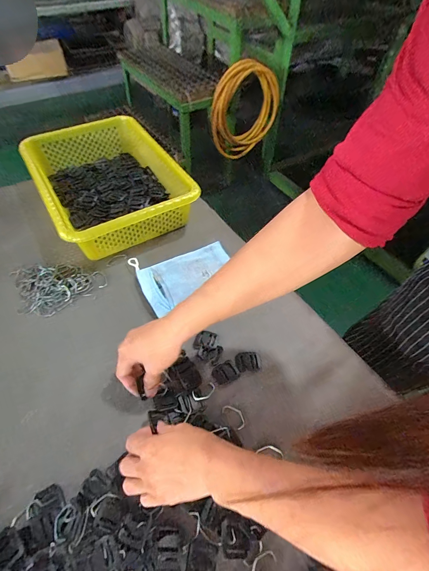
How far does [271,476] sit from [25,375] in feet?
1.233

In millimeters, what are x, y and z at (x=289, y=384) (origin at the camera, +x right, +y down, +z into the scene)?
(109, 145, 438)

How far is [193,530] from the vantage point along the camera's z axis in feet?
1.080

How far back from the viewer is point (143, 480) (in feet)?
1.010

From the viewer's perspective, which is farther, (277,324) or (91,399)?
(277,324)

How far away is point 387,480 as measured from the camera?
207mm

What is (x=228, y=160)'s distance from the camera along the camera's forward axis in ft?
5.261

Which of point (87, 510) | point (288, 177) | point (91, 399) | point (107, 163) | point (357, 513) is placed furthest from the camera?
point (288, 177)

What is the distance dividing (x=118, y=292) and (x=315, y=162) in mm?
1836

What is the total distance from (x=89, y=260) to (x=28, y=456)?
12.40 inches

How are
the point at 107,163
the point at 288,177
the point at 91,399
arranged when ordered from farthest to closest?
the point at 288,177 > the point at 107,163 > the point at 91,399

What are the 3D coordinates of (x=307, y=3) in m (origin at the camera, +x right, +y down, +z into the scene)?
(0.391, -1.194, 1.268)

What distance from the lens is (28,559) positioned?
30.8 centimetres

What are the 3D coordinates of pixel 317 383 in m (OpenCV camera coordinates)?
(0.150, 0.143, 0.438)

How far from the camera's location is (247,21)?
3.815 ft

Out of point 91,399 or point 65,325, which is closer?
point 91,399

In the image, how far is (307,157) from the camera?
1.900 metres

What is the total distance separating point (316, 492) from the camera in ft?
0.719

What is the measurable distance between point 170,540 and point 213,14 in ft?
7.719

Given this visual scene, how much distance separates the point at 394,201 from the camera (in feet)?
0.811

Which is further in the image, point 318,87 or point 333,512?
point 318,87

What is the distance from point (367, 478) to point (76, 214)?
62.4 cm

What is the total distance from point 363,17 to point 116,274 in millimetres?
1890
